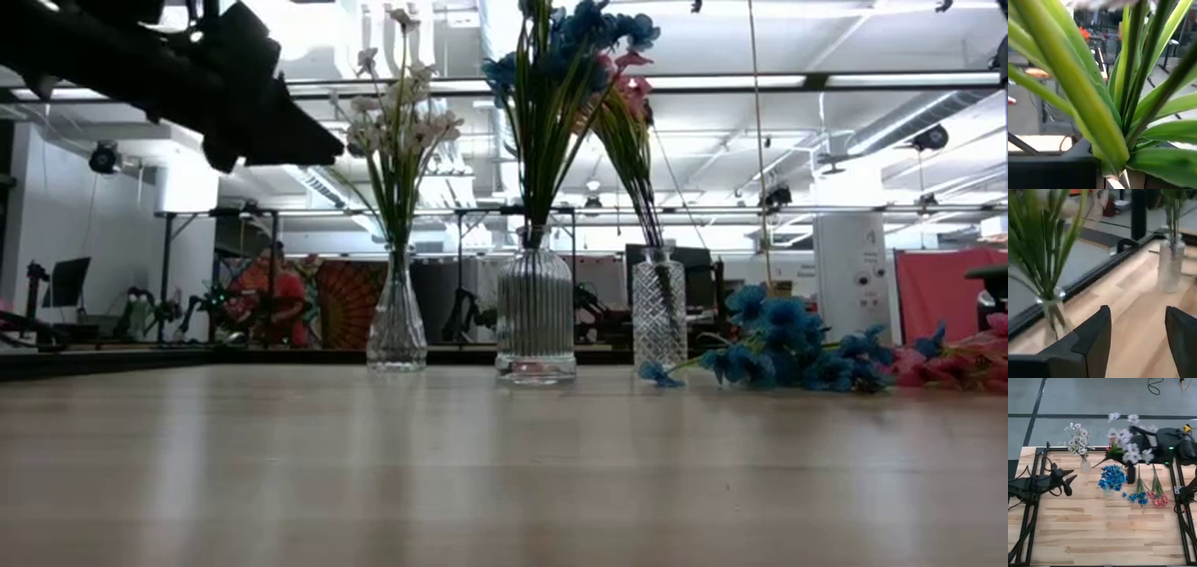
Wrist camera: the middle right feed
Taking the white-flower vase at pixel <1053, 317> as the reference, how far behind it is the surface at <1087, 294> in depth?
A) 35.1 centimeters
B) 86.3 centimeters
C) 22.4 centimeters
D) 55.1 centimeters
C) 22.4 centimeters
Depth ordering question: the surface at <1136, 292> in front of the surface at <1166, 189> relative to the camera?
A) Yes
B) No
B) No
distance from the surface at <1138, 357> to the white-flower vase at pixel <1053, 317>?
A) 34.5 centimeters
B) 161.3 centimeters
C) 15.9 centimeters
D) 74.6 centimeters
C) 15.9 centimeters
